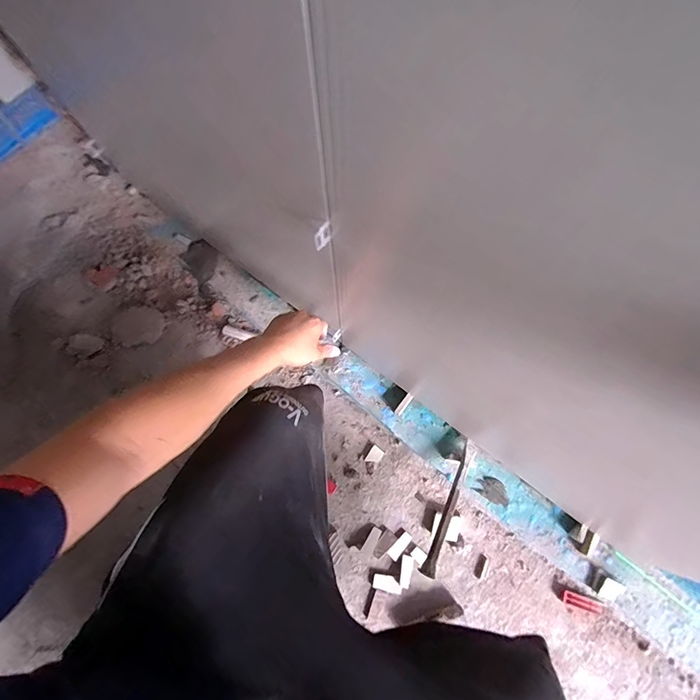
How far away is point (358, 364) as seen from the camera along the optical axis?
30.86 inches

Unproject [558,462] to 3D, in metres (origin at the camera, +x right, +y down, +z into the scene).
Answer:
(0.367, 0.199, 0.714)

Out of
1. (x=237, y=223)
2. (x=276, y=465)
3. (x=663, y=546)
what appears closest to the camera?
(x=276, y=465)

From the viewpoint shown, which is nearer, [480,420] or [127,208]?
[480,420]

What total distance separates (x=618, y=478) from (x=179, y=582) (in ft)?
2.17

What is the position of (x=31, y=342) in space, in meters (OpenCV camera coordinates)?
(-0.657, -0.016, 0.834)

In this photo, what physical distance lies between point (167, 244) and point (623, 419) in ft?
3.03

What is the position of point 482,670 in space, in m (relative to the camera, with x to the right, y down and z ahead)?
(0.149, 0.362, 0.458)

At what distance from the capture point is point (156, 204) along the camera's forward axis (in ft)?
2.87

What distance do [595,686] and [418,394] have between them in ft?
1.84

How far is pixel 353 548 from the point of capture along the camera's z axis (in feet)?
2.39

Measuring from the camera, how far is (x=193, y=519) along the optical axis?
0.46 m

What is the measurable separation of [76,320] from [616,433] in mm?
1044

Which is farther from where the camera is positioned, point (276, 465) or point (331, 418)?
point (331, 418)

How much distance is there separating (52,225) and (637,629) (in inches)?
53.03

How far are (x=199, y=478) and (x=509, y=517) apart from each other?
0.54m

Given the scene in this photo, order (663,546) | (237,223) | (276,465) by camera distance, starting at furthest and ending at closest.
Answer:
(237,223) > (663,546) > (276,465)

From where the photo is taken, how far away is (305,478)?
49.1 centimetres

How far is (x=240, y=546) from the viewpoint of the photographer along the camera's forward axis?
0.45m

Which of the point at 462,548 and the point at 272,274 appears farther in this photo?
the point at 272,274

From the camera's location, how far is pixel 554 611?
27.82 inches

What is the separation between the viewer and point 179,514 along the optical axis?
0.46 meters

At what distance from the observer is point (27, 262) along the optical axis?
0.84 m
